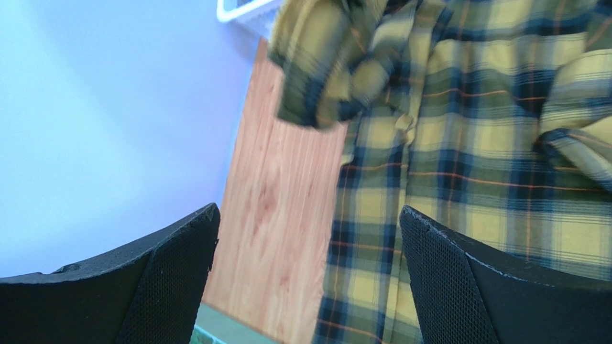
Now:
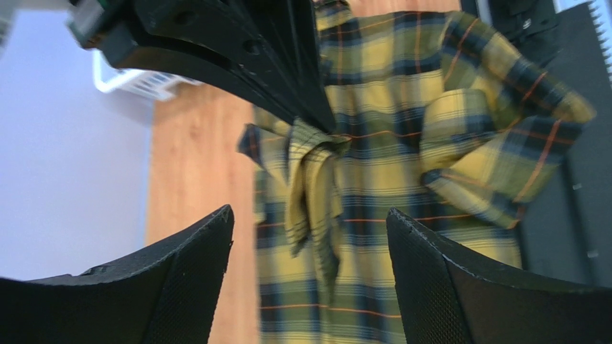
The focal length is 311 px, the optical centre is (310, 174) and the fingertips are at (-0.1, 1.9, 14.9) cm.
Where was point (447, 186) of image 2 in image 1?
[574, 145]
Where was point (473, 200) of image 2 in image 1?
[603, 165]
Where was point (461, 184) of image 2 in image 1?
[591, 147]
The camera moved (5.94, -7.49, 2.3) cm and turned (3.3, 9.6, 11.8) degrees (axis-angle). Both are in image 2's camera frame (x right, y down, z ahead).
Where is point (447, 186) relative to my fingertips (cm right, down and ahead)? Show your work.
Same point in image 1: (574, 145)
Lens distortion: small
Without the rotation = (574, 145) rotated by (-3.3, -9.6, -11.8) degrees = (486, 123)
Disparity in y = 123 - 186 = -63 px
Pixels from centre = 123 - 174 = -51 px
Depth = (focal length * move down - pixels from centre * move ahead) / disparity = (311 * (-7.49) - (-51) * 2.3) / (-63) = (-2329.39 - (-117.3)) / (-63) = -2212.09 / (-63) = 35.1 cm
Right of the camera = (x - centre x) * depth / focal length = (447 - 310) * 35.1 / 311 = 15.5 cm
Down from the camera = (y - centre y) * depth / focal length = (186 - 174) * 35.1 / 311 = 1.4 cm
Offset = (right, down, depth) - fingertips = (15.5, 1.4, 35.1) - (-0.1, 1.9, 14.9) = (15.6, -0.5, 20.2) cm
If I closed now, would that point be between the fingertips? no
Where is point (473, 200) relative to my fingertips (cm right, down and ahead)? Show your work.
Same point in image 1: (603, 165)
Lens distortion: small
Without the rotation = (603, 165) rotated by (-3.3, -9.6, -11.8) degrees = (512, 136)
Disparity in y = 136 - 200 = -64 px
Pixels from centre = 136 - 174 = -38 px
Depth = (focal length * move down - pixels from centre * move ahead) / disparity = (311 * (-7.49) - (-38) * 2.3) / (-64) = (-2329.39 - (-87.4)) / (-64) = -2241.99 / (-64) = 35.0 cm
Right of the camera ≈ 18.5 cm
Down from the camera ≈ 2.9 cm
Offset = (right, down, depth) - fingertips = (18.5, 2.9, 35.0) - (-0.1, 1.9, 14.9) = (18.6, 1.0, 20.1) cm
If I closed now, would that point be between the fingertips? no
